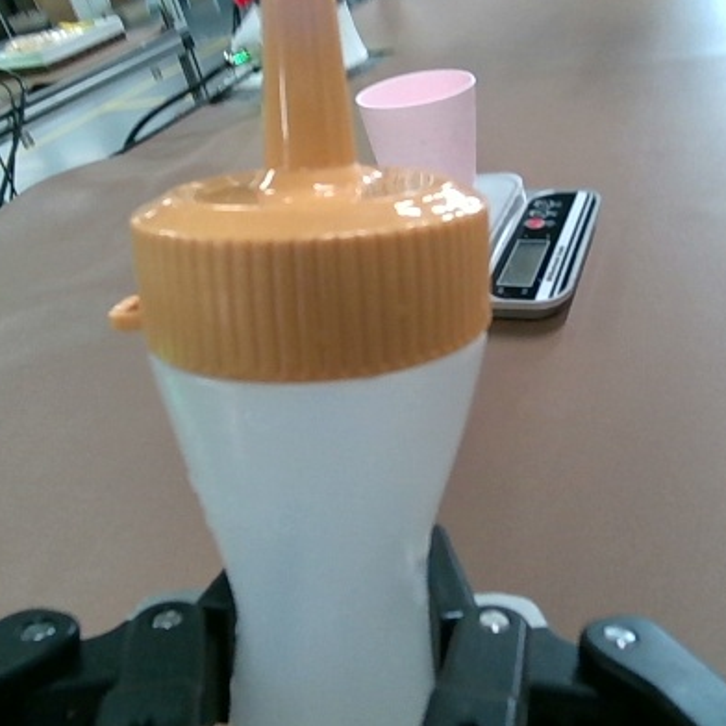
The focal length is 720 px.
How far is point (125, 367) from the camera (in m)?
0.48
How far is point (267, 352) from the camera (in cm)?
8.4
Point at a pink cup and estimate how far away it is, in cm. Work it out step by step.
Location: (417, 113)
Opposite edges: (365, 126), (475, 126)
Apparent size = 475 − 365 = 110 px
Real size ≈ 6.9 cm
Depth = focal length × real size / apparent size = 720 × 6.9 / 110 = 45.2 cm
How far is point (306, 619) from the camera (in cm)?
10.2
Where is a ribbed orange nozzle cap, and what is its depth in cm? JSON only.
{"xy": [313, 267], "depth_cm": 8.2}
